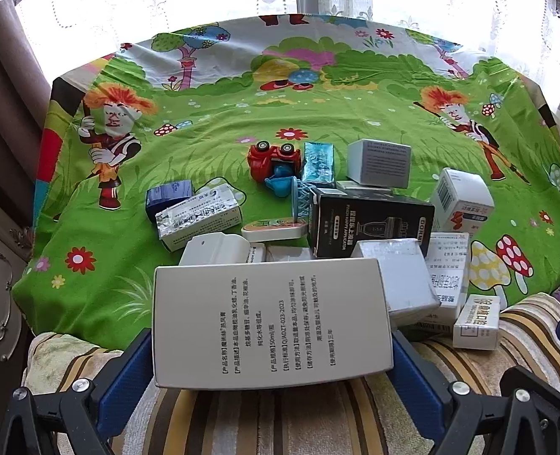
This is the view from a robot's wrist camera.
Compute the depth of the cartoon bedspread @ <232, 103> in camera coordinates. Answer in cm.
40.3 cm
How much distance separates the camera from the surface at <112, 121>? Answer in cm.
30.9 cm
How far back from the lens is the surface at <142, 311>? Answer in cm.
18.3 cm
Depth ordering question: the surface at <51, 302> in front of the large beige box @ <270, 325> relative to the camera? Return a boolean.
false
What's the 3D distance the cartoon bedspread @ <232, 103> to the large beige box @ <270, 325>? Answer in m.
0.407 m
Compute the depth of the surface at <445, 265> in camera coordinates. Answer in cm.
15.1 cm
